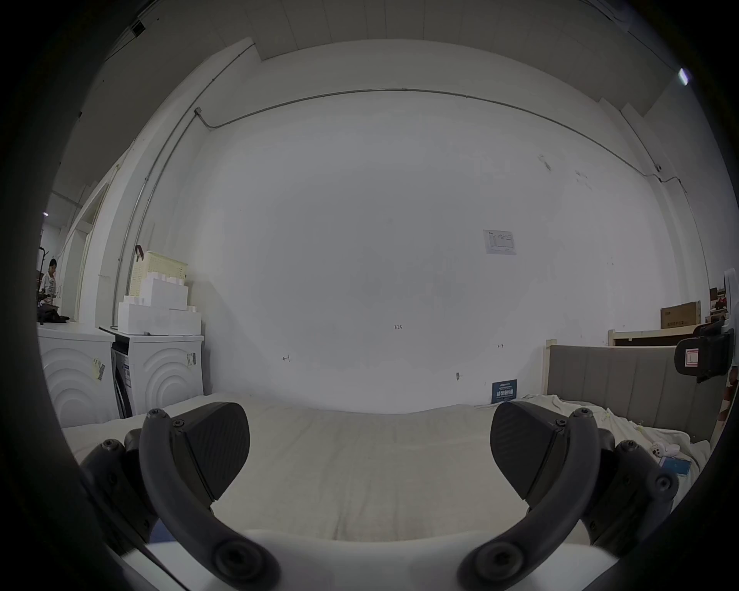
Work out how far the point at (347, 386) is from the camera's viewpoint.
44.8 in
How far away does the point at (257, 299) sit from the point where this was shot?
49.4 in
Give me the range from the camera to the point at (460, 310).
45.7 in
